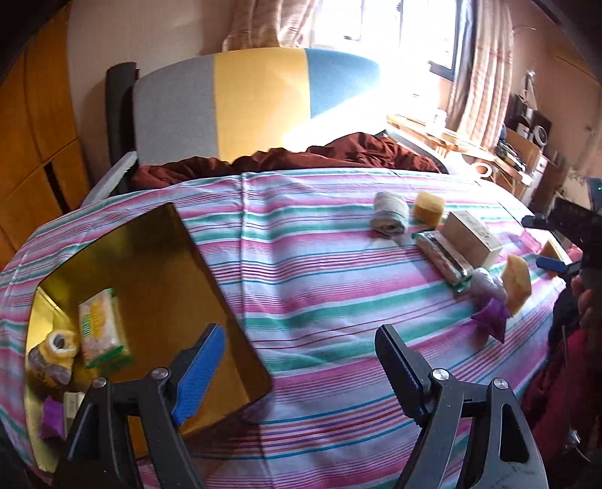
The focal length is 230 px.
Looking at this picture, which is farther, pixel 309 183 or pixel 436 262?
pixel 309 183

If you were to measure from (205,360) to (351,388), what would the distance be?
0.138m

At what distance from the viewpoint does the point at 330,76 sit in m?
0.743

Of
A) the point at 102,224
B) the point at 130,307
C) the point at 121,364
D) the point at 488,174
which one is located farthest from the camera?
the point at 488,174

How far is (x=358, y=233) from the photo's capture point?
1.058ft

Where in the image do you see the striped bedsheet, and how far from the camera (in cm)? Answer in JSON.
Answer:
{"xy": [320, 263], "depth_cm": 27.4}

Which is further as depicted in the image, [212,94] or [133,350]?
[212,94]

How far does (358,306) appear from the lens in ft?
0.767

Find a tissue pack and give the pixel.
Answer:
[100, 327]

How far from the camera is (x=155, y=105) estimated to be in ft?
2.114

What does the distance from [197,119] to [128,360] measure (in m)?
0.910

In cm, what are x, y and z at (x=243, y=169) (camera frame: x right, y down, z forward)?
(-12.0, -20.4, 46.3)

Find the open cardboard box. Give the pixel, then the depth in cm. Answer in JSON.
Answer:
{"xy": [158, 286], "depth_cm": 24.4}

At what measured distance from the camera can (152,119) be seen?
676 millimetres

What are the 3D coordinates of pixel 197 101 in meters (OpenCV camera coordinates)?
(-0.408, -0.646, 0.690)

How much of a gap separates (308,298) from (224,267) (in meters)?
0.107

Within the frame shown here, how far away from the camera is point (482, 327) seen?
0.691 feet

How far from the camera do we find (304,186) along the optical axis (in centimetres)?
40.0

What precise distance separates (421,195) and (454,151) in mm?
916

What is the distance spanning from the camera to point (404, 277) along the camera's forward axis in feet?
0.874
